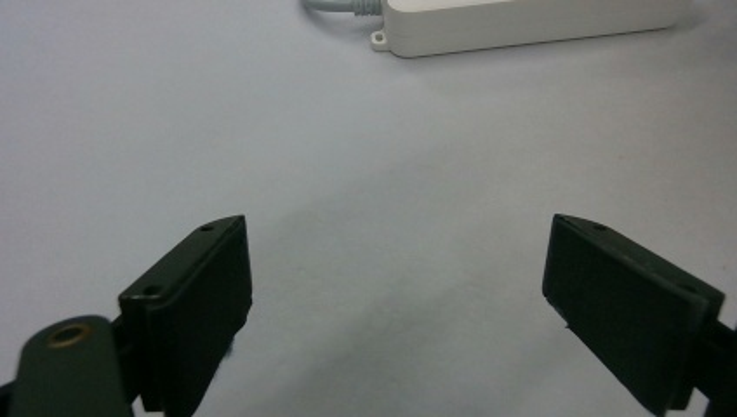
Looking at point (188, 322) and point (644, 238), the one further back is point (644, 238).
The direct distance between point (475, 162) and point (644, 238) works out to 7.2 centimeters.
Between point (616, 353) and point (400, 141), the one that lies farther from the camera is point (400, 141).
Between point (475, 162) and point (699, 344), the object deeper in the scene is point (475, 162).
The z-distance from the camera to point (485, 244) is 14.9 centimeters.
